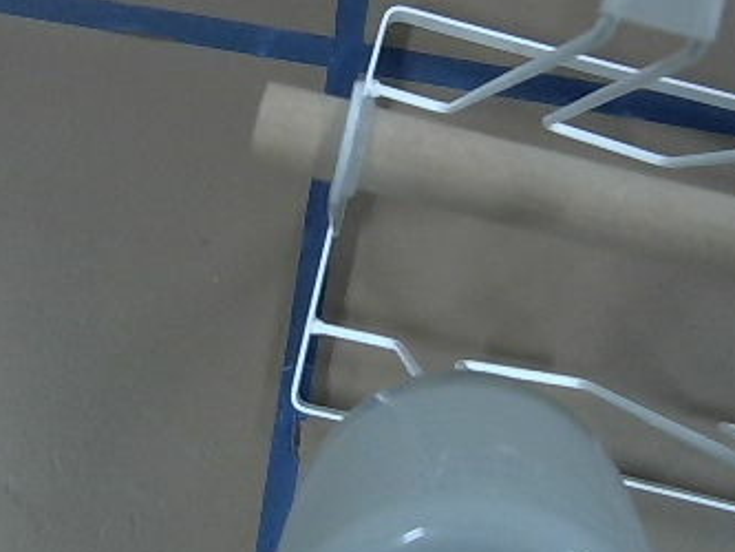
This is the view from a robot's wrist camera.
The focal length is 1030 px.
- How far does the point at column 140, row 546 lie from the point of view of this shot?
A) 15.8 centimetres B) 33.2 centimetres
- B
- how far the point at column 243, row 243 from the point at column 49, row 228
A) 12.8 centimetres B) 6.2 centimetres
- B
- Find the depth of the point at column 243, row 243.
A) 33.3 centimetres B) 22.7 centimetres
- A
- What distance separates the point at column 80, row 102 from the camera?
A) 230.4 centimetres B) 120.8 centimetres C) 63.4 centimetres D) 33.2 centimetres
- D
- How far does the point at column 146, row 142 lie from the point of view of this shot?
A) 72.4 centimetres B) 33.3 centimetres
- B
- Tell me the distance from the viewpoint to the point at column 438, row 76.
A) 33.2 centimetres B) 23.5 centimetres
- A
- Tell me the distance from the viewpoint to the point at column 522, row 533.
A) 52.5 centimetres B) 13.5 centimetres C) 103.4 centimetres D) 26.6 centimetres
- B
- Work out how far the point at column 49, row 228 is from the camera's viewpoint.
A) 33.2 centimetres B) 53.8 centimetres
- A
